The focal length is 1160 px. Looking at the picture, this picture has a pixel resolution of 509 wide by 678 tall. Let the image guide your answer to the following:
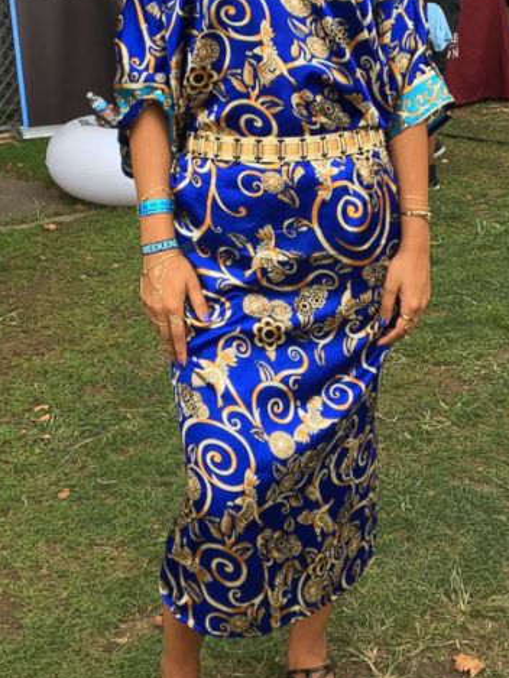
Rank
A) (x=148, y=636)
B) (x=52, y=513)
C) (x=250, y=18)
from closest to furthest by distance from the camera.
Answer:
(x=250, y=18)
(x=148, y=636)
(x=52, y=513)

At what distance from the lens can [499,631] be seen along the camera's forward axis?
2851 millimetres

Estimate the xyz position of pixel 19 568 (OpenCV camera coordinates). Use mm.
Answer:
(-637, 620, 3250)

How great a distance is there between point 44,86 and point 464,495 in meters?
6.22

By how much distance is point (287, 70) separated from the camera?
1.99m

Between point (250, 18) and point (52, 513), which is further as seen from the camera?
point (52, 513)

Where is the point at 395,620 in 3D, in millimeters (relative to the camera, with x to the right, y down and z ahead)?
(347, 687, 2909)

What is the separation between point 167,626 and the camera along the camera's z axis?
8.06ft

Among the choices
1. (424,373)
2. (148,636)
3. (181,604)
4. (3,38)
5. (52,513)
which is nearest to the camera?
(181,604)

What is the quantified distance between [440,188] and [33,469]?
12.3ft

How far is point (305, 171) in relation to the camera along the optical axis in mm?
2044

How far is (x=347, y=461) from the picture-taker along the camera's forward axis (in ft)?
7.50

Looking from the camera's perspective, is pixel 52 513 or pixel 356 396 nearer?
pixel 356 396

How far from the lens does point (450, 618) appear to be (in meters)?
2.91

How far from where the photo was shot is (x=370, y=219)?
6.94 feet

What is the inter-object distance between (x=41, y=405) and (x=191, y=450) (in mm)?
2230

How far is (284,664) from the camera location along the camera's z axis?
2814mm

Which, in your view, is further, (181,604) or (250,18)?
(181,604)

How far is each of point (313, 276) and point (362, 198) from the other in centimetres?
17

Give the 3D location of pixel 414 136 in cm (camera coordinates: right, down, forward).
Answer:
(31, -39, 219)

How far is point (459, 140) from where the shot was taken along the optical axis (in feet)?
26.5

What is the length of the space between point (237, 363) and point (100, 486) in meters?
1.66

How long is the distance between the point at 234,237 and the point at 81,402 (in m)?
2.30
